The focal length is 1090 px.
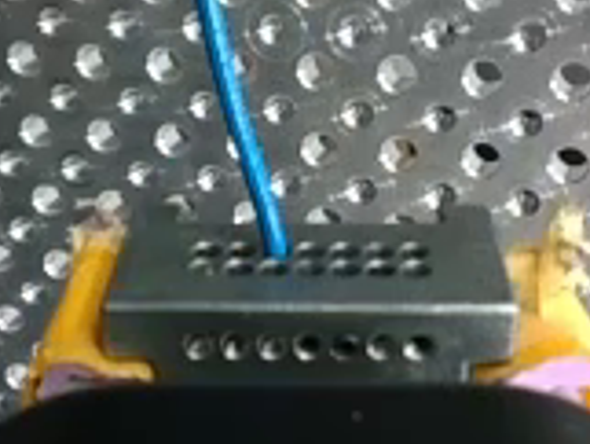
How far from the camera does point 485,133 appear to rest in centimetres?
25.6

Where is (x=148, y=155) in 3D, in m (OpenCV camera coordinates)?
(-0.038, -0.017, 0.288)

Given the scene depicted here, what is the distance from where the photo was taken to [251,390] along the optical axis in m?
0.088

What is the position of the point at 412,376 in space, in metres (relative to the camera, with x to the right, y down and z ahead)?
(0.012, 0.016, 0.117)

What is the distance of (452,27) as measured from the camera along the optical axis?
0.248m

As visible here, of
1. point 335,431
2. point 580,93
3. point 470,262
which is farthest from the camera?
point 580,93

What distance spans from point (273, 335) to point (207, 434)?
0.105 feet

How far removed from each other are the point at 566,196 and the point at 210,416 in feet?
0.606

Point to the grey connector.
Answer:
[313,295]

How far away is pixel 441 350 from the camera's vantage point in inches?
4.49

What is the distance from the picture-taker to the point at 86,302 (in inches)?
4.83

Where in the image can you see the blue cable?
(207,12)

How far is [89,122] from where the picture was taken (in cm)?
28.9

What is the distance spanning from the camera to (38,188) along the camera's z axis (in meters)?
0.304

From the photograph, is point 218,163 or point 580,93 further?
point 218,163

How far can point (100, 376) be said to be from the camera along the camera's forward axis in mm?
116

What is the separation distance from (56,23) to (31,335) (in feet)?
0.317

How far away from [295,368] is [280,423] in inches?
1.26

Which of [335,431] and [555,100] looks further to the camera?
[555,100]
